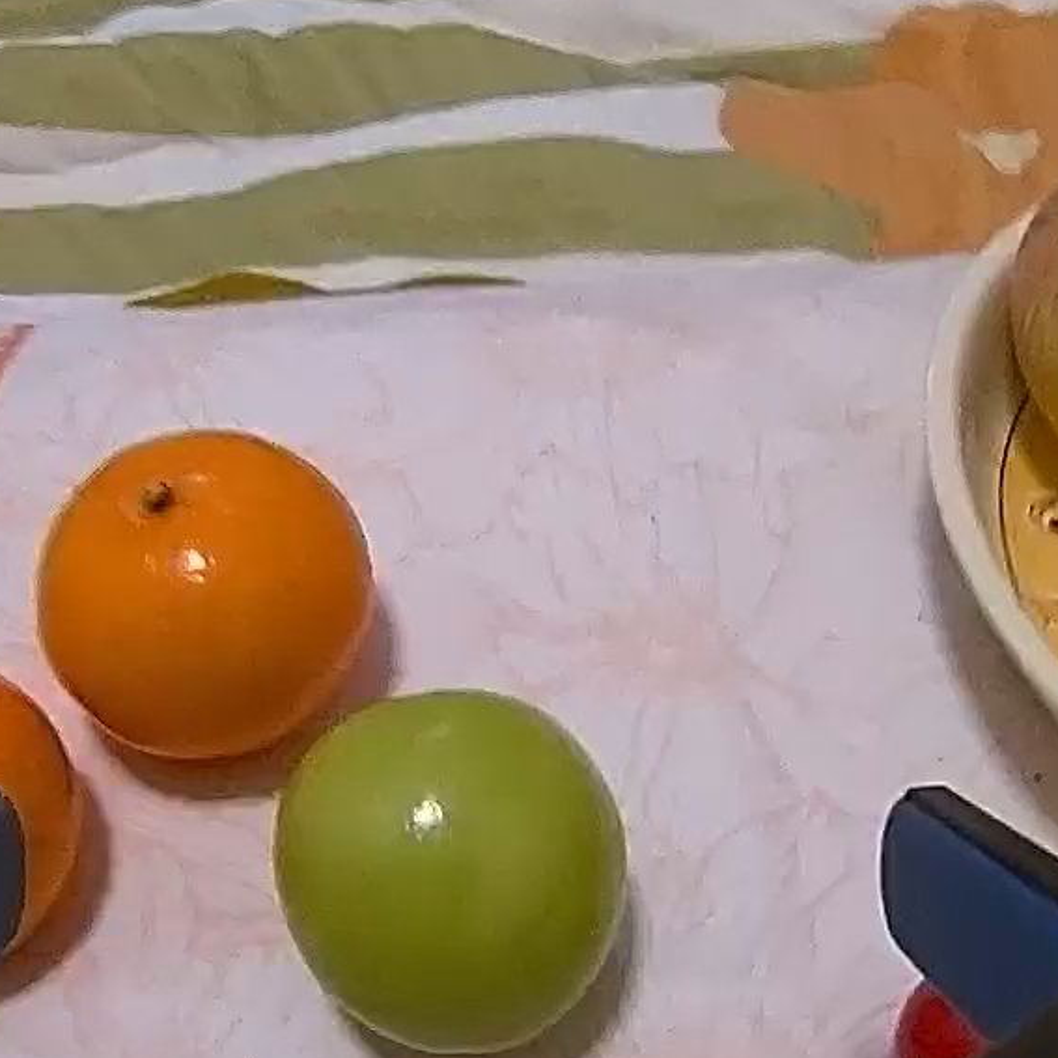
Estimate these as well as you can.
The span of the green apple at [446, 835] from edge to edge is 5.0 cm.
